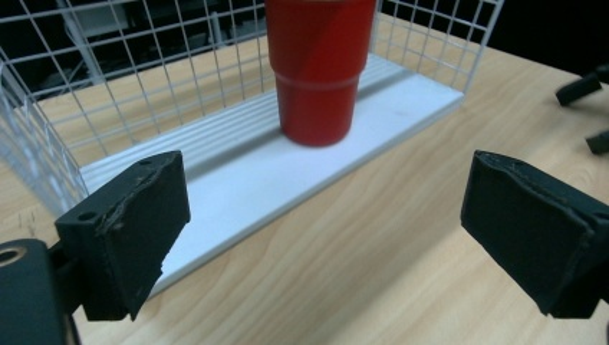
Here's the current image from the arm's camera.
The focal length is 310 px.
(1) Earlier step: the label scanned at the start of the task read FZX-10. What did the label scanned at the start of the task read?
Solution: FZX-10
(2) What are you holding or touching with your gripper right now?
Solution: I'm not holding anything; my gripper is open and empty.
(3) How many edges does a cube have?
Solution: 12 edges
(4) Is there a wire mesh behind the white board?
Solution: Yes, there is.
(5) Find out if the cup at [321, 71] is farther than 570 mm from the camera
(yes/no)
Solution: no
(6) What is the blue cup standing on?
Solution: The cup is red, not blue; it's on a white board.
